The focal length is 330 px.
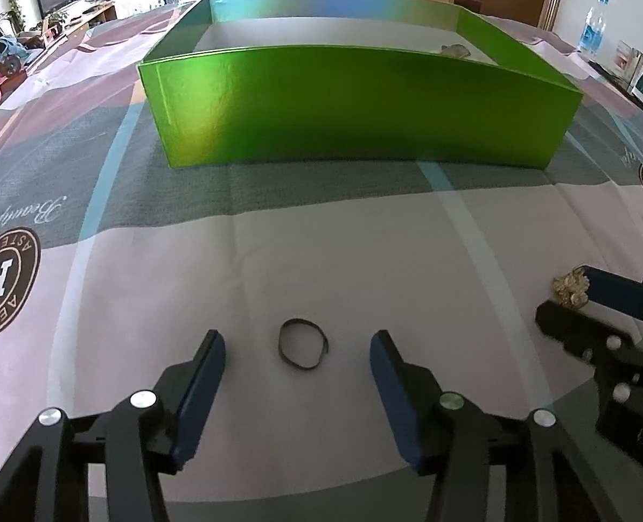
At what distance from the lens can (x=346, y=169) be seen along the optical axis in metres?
0.189

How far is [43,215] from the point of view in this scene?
158 millimetres

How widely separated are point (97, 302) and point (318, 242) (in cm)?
11.1

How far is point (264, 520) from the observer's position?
0.088 meters

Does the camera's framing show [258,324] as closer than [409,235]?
Yes

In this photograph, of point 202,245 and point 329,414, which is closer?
point 329,414

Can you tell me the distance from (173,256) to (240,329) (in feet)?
0.168

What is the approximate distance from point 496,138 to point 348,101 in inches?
4.10

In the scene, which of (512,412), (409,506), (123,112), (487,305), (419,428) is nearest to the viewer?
(419,428)

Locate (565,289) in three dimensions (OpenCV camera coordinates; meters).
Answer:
(0.135, 0.016, 0.146)

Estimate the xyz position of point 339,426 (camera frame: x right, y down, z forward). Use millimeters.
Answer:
(7, 61, 111)

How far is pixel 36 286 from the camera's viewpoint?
0.427ft

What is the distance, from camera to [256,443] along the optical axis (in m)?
0.105

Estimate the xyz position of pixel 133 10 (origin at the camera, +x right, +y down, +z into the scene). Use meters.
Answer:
(-2.419, -3.331, 2.901)

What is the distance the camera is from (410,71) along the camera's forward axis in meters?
0.144

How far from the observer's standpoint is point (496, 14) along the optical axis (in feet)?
7.052

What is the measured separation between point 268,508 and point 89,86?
0.409m

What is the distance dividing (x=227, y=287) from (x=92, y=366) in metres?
0.072

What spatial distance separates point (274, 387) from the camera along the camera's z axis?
118 mm

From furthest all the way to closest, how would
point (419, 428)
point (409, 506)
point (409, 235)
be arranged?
point (409, 235) → point (409, 506) → point (419, 428)

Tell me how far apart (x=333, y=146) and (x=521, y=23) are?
0.885 meters

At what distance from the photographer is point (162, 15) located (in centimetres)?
43.1

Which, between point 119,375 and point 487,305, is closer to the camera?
point 119,375
